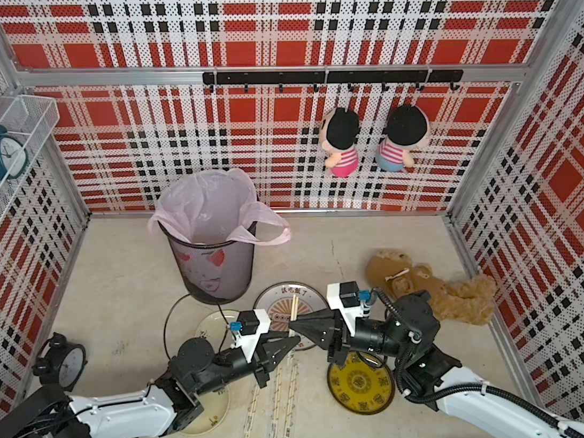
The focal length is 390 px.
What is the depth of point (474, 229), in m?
1.187
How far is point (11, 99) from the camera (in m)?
0.881
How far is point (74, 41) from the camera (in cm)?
86.6
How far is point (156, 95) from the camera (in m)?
0.977
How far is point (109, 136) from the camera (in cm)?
106.2
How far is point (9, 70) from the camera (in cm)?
87.4
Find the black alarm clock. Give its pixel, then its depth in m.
(59, 362), 0.825 m
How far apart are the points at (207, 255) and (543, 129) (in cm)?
82.1
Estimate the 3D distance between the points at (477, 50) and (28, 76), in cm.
102.8
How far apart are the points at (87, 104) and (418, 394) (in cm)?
97.3
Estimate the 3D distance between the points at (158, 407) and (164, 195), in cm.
47.9
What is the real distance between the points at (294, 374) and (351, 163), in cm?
54.7
